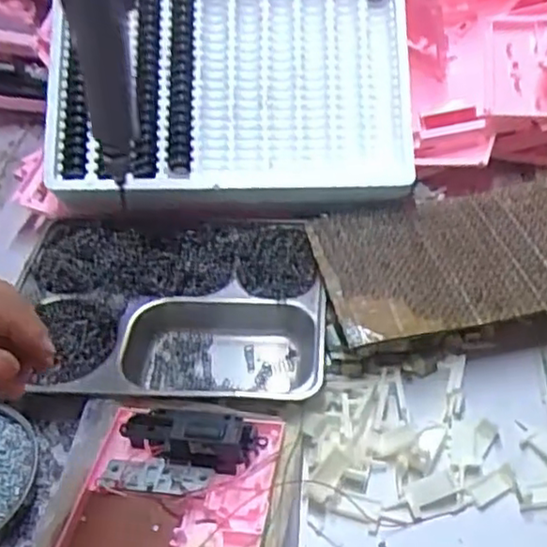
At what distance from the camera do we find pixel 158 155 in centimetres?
65.6

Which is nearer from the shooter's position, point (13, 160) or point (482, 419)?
point (482, 419)

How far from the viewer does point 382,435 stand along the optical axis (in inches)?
20.45

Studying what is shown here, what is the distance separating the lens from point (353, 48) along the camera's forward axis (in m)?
0.674

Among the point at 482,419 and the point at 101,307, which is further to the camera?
the point at 101,307

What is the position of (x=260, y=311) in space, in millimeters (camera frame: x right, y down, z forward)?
(-12, 34, 603)

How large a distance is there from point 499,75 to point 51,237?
48.7 cm

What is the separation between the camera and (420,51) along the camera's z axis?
79.7cm

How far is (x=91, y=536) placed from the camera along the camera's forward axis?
443 millimetres

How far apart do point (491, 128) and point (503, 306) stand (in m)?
0.238

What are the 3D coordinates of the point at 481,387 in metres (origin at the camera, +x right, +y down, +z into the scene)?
(0.178, 0.098, 0.564)

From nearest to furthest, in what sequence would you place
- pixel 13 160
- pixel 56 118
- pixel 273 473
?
1. pixel 273 473
2. pixel 56 118
3. pixel 13 160

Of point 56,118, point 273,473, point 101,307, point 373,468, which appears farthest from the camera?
point 56,118

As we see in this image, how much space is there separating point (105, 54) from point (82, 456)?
287mm

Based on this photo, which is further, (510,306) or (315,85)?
(315,85)

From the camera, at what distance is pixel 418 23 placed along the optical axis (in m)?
0.752

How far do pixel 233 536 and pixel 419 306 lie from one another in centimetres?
24.3

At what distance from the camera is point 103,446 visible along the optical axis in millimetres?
501

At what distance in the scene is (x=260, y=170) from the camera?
0.671 metres

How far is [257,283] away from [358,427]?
0.550 ft

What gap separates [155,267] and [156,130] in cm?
13.6

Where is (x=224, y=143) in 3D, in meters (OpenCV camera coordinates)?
(-0.047, -0.126, 0.663)

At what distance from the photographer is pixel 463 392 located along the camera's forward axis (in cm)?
54.6
